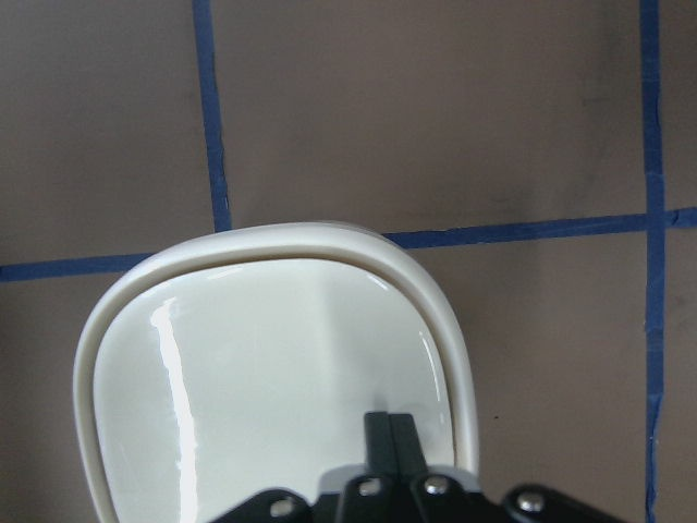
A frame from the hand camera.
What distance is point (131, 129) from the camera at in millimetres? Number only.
283
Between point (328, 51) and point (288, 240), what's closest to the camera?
point (288, 240)
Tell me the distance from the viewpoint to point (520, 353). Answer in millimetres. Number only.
291
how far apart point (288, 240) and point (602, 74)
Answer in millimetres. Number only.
212
